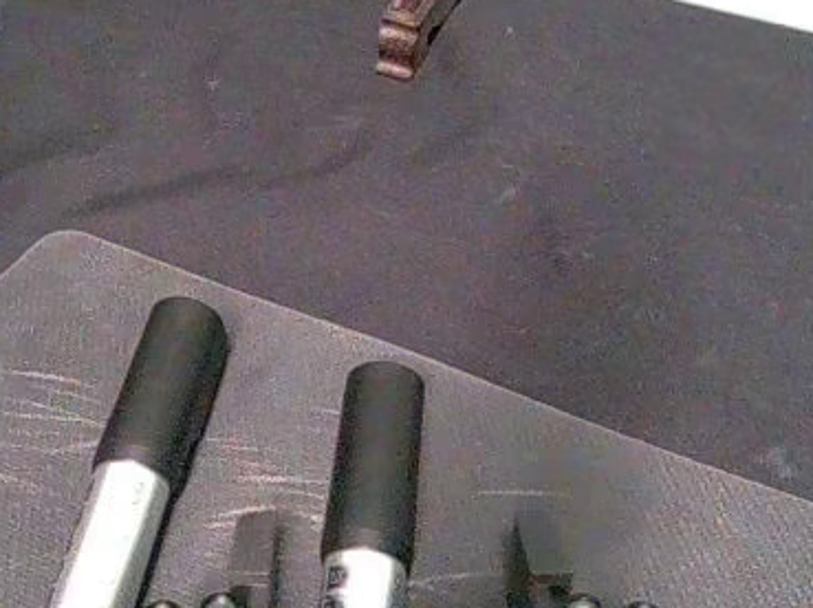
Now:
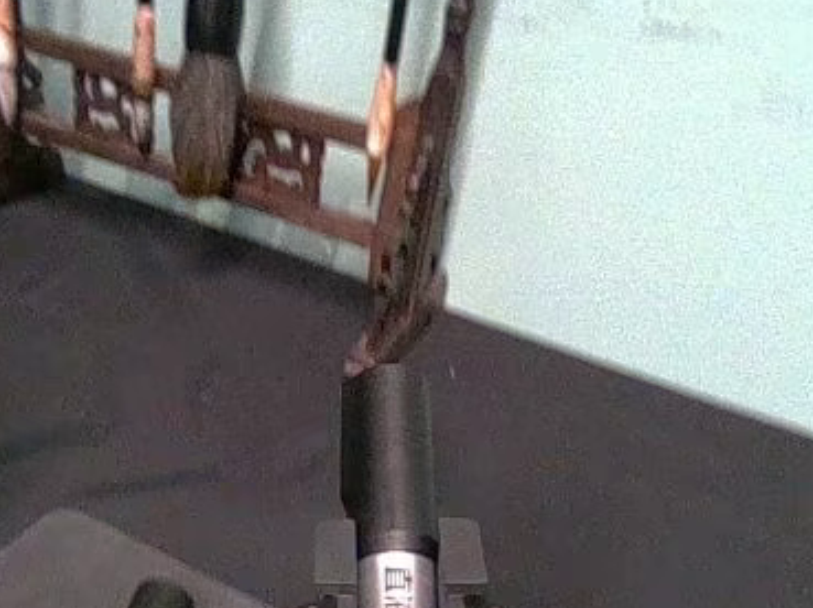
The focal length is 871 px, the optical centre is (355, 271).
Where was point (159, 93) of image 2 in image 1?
out of view
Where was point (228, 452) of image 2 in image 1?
[247, 147]
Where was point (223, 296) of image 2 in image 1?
out of view
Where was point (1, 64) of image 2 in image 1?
out of view
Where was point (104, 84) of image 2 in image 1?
out of view
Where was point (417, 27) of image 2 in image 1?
out of view
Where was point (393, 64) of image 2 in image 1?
out of view
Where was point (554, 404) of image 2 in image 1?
[636, 58]
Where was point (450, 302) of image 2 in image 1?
out of view
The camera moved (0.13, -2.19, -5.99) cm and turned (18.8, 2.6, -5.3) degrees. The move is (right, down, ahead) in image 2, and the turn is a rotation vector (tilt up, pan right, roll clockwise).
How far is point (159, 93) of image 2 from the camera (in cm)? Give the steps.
In image 1: out of view, so can't triangulate
Depth by eye ≈ 43.1 cm
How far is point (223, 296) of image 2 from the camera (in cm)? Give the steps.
In image 1: out of view, so can't triangulate
Depth by eye ≈ 44.0 cm
